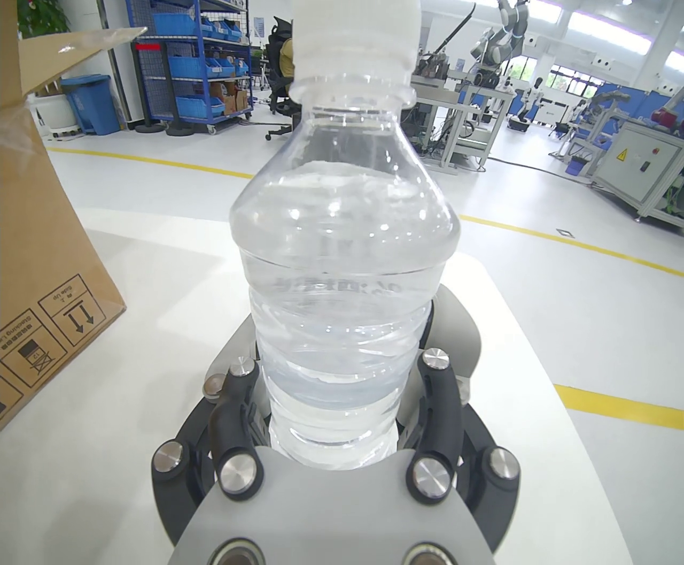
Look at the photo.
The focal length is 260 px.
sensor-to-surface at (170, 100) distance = 2.81 m
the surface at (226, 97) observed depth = 3.21 m
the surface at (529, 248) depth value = 1.64 m
